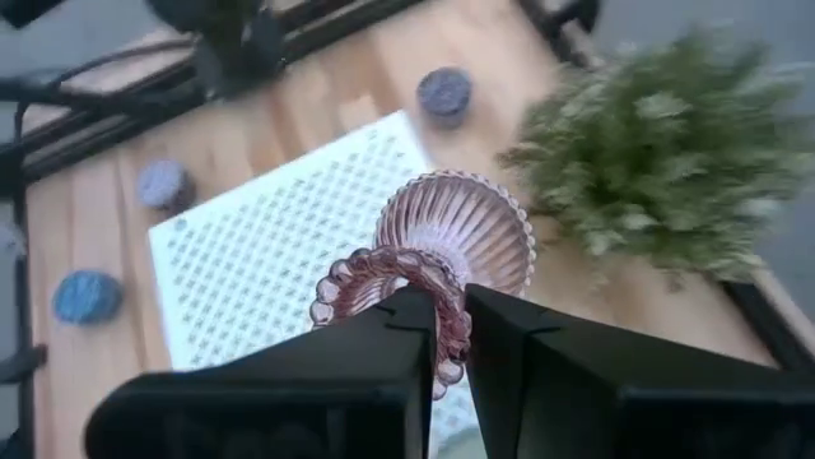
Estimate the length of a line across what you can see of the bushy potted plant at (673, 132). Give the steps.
True span ≈ 15.1 cm
Opposite edges: (599, 257), (729, 39)
Span in pixels = sqrt((729 - 599)^2 + (257 - 39)^2) = 254 px
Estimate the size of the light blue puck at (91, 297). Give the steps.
True span ≈ 7.5 cm
Opposite edges: (54, 297), (121, 297)
Span in pixels = 121 - 54 = 67 px
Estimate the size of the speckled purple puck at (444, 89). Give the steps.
True span ≈ 6.7 cm
Opposite edges: (435, 122), (451, 68)
Span in pixels = sqrt((451 - 435)^2 + (122 - 68)^2) = 56 px
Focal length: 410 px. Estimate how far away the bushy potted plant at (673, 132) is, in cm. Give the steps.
Depth = focal length * true span / span in pixels = 410 * 15.1 / 254 = 24.4 cm
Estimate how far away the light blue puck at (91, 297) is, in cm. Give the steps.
Depth = focal length * true span / span in pixels = 410 * 7.5 / 67 = 45.9 cm
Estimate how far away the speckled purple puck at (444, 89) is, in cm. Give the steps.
Depth = focal length * true span / span in pixels = 410 * 6.7 / 56 = 49.1 cm
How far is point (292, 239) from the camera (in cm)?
31.1
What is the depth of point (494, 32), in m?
0.535
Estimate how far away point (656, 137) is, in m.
0.243
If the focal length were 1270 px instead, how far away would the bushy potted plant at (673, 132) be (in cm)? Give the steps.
Depth = focal length * true span / span in pixels = 1270 * 15.1 / 254 = 75.5 cm
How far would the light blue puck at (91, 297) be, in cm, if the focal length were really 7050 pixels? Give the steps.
Depth = focal length * true span / span in pixels = 7050 * 7.5 / 67 = 789.2 cm
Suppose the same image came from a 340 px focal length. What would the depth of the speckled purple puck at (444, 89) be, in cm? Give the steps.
Depth = focal length * true span / span in pixels = 340 * 6.7 / 56 = 40.7 cm
